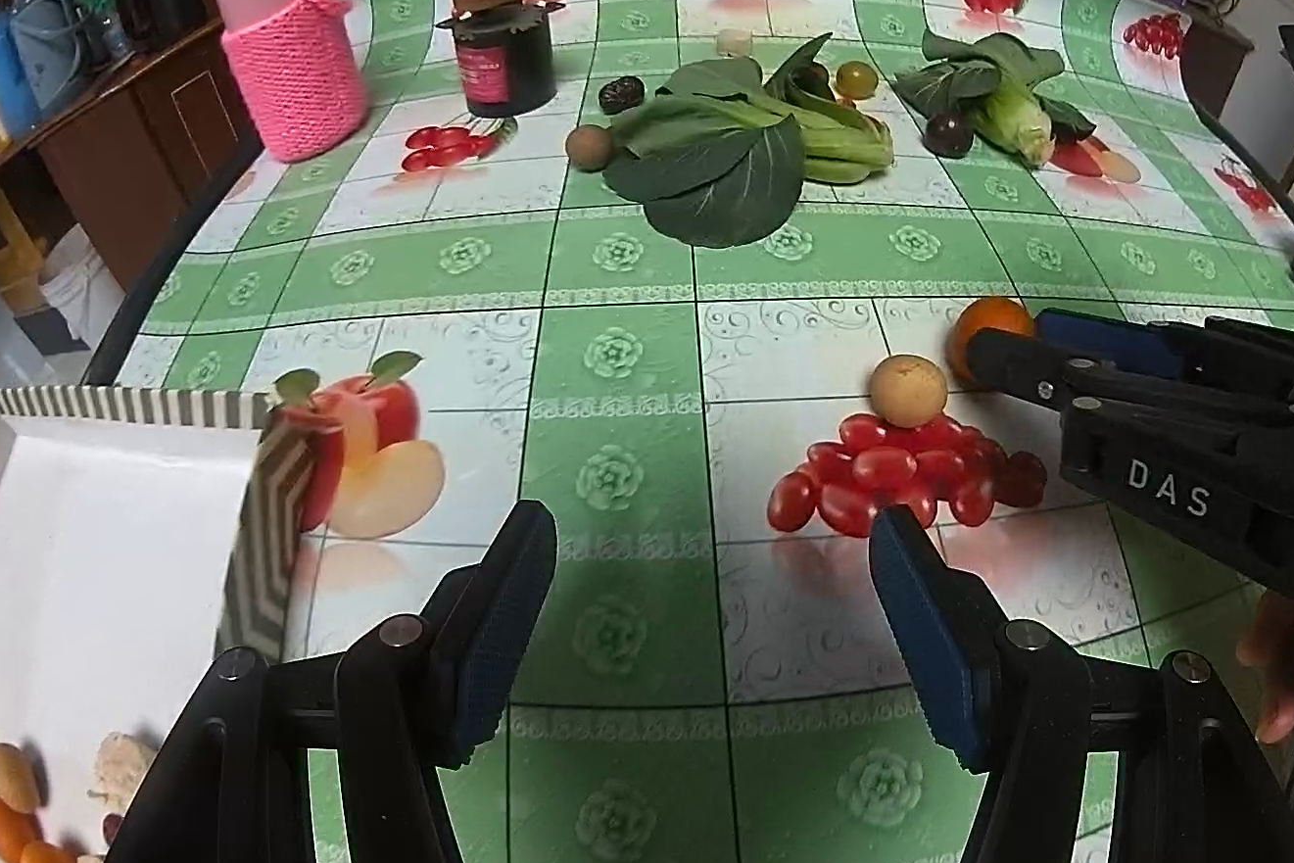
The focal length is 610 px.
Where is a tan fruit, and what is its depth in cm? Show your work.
Position in the image: (907, 390)
Edges: (908, 355), (908, 428)
Size in pixels = 428 - 355 = 73 px
True size ≈ 2.3 cm
Distance from the camera = focal length * true size / size in pixels = 610 * 2.3 / 73 = 19.2 cm
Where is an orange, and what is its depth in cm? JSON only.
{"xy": [991, 312], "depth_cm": 18.7}
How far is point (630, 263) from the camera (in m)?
0.24
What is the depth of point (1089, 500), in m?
0.17
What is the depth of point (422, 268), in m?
0.23
